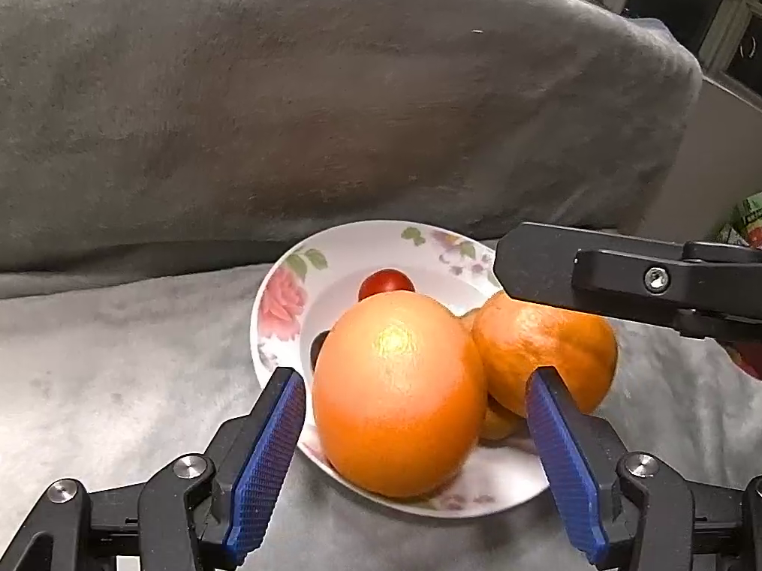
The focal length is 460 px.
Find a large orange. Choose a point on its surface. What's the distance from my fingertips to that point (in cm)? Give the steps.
Where the fingertips would meet: pixel (415, 376), depth ≈ 13.1 cm
Large orange: pixel (397, 382), depth ≈ 13.8 cm
Ahead = object depth − fingertip depth = 13.8 − 13.1 = 0.7 cm
Right of the fingertips ≈ -0.6 cm
Down from the fingertips ≈ 0.4 cm
Distance = √(ahead² + right² + down²) = √(0.7² + (-0.6)² + 0.4²) = 1.0 cm
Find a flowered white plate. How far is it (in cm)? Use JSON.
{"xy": [310, 287], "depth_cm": 24.1}
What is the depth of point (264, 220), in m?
0.25
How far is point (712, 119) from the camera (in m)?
0.42
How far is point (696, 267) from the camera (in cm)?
7.8
